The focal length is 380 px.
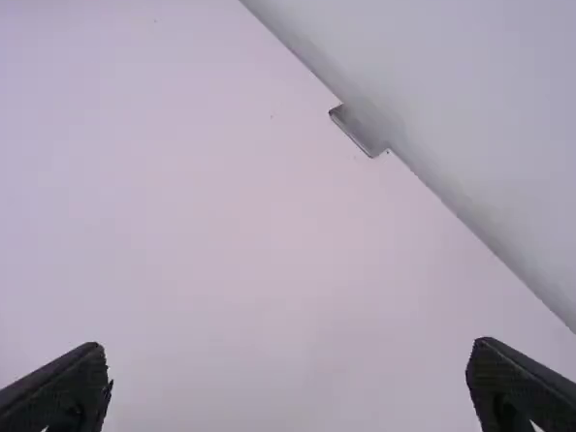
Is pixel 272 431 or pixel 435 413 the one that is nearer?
pixel 272 431

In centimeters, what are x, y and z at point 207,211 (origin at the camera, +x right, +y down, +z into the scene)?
(-5.8, -0.3, 27.5)

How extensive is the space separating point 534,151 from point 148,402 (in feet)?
1.106

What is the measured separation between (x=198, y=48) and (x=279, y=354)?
0.944 ft

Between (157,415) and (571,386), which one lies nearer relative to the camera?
(571,386)

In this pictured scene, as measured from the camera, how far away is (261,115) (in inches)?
13.56

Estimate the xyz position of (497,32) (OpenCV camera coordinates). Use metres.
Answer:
(0.161, -0.141, 0.292)

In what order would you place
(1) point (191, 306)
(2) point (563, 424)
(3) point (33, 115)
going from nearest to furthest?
(2) point (563, 424), (1) point (191, 306), (3) point (33, 115)

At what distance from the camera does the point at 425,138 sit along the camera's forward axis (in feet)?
1.228

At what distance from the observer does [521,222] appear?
34.7 cm

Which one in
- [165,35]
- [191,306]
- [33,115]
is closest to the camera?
[191,306]

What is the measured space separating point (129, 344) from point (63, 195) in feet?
0.354

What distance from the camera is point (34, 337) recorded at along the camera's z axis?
0.658ft

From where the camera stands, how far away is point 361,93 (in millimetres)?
401

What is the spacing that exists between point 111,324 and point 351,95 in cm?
32.1

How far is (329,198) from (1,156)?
23.5 centimetres

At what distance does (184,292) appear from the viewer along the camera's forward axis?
0.239m

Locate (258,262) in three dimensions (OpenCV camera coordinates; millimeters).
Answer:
(-21, 32, 268)

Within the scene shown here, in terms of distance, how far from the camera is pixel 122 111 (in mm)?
295

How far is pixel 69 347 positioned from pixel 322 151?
0.805 feet

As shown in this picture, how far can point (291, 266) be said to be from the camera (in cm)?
27.5

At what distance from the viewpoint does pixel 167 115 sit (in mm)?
308

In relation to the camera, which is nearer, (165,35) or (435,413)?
(435,413)
